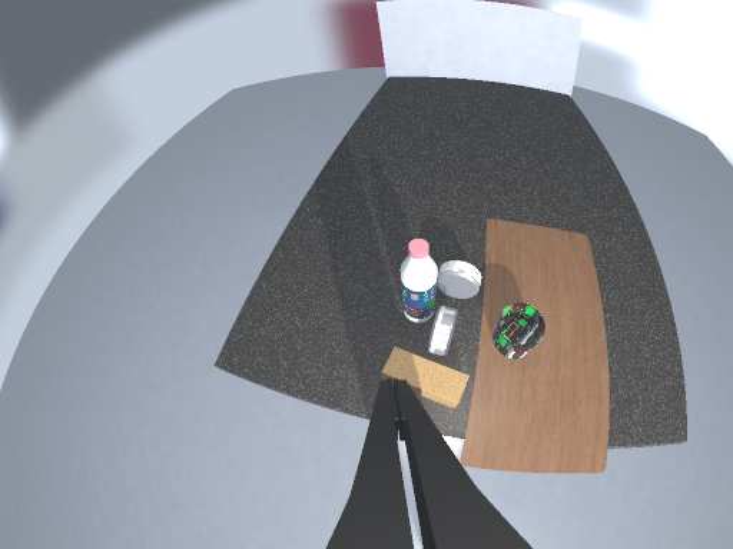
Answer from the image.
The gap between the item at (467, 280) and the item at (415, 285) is 2 centimeters.
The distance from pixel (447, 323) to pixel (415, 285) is 8 centimeters.
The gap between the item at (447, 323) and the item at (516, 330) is 8 centimeters.
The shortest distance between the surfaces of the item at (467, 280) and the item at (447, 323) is 5 centimeters.
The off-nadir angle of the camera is 37 deg.
